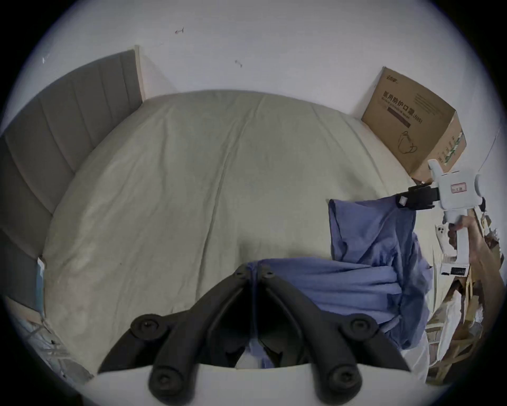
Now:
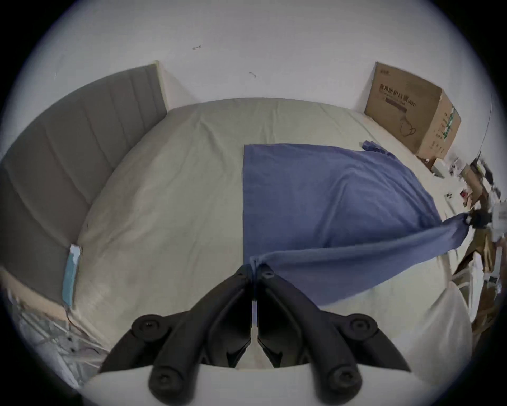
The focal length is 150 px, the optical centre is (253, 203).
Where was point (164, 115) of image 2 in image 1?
[138, 106]
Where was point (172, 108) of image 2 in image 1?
[148, 97]
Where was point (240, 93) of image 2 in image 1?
[223, 85]
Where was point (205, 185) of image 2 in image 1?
[139, 215]
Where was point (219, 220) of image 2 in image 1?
[145, 267]
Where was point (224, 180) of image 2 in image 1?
[159, 210]
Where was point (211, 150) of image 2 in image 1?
[160, 162]
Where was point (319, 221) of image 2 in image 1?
hidden
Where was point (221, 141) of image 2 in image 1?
[175, 148]
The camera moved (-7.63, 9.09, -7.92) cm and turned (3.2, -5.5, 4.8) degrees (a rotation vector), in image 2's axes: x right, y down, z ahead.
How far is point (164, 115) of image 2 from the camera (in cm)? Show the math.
Match in image 1: (138, 106)
Lens distortion: too large to triangulate
Estimated depth ~ 72.6 cm
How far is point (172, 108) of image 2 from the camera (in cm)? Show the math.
Match in image 1: (148, 97)
Lens distortion: too large to triangulate
Estimated depth ~ 79.9 cm
